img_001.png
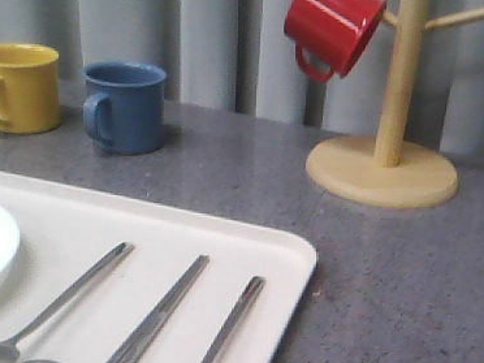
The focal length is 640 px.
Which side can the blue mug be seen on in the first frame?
left
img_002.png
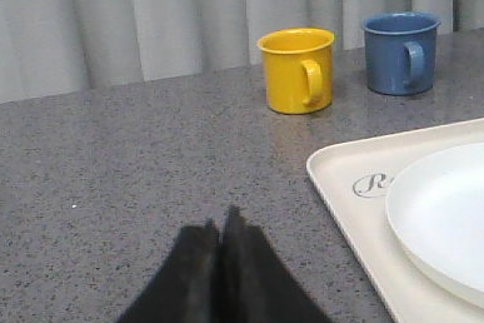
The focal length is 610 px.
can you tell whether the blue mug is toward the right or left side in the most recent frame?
right
